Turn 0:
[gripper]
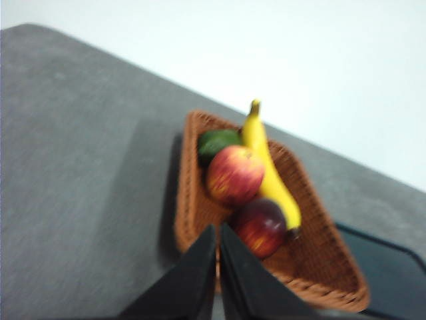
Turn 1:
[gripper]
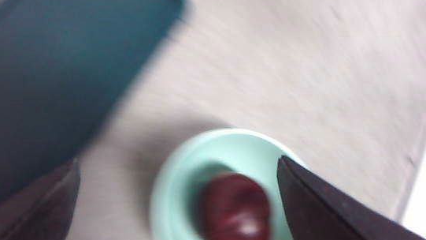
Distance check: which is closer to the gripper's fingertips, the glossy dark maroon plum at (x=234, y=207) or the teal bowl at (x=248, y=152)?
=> the glossy dark maroon plum
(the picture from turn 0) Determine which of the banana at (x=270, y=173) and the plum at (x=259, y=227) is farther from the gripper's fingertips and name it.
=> the banana
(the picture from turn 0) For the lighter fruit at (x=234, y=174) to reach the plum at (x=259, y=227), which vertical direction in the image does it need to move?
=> down
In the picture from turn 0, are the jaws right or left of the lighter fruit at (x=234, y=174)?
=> left
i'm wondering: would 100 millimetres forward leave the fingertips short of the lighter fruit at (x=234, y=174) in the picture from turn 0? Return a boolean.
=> true
